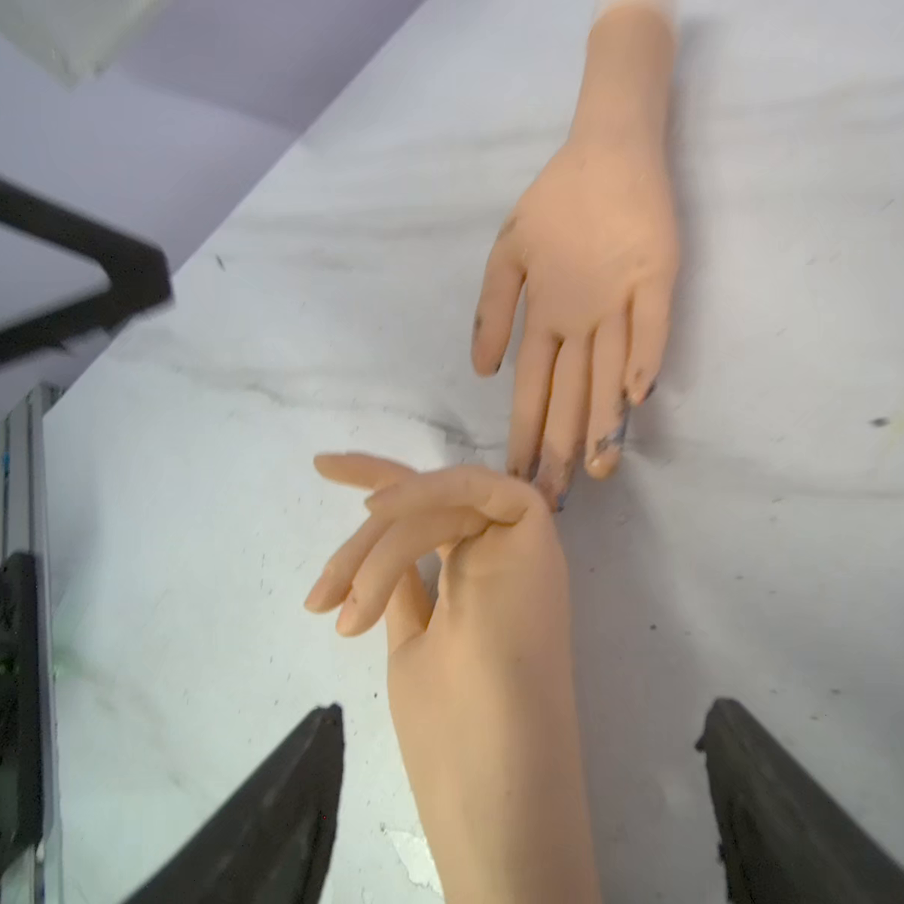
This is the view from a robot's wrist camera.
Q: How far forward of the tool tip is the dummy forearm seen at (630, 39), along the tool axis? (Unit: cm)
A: 24.5 cm
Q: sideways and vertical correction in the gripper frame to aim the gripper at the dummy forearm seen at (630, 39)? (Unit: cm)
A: 5.3 cm right / 14.3 cm up
